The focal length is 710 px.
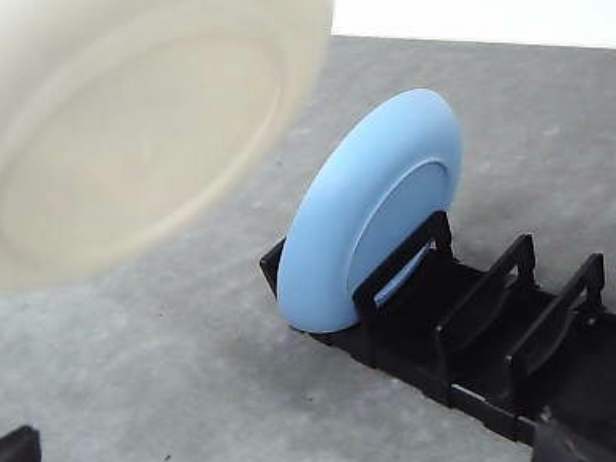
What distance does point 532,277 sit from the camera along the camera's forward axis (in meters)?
0.537

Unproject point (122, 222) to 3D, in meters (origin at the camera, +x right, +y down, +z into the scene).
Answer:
(-0.073, -0.003, 0.283)

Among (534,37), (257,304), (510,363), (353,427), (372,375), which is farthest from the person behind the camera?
(534,37)

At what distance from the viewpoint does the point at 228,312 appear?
670 mm

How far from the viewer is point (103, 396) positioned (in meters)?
0.635

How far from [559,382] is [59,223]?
1.183 ft

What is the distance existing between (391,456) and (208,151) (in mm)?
289

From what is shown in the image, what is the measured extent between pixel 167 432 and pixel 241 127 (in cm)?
35.6

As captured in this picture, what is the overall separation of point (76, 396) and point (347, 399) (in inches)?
10.50

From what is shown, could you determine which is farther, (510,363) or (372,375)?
(372,375)

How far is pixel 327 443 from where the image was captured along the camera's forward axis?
512 millimetres

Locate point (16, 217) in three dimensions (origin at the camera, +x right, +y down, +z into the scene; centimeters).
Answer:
(-9.7, -0.4, 23.7)

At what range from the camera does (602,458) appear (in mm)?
104

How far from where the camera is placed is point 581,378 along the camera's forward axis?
481 mm

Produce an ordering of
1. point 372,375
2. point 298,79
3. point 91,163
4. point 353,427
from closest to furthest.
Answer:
point 91,163
point 298,79
point 353,427
point 372,375

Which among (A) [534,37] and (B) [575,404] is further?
(A) [534,37]

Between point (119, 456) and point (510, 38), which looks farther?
point (510, 38)

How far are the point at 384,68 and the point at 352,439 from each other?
57.6cm

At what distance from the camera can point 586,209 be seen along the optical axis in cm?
61.8

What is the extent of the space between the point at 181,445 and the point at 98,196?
1.135ft

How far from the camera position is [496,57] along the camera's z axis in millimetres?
870

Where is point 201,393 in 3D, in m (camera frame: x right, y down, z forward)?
(-0.090, 0.137, 0.595)

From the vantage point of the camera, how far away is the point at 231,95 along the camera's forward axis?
277 millimetres
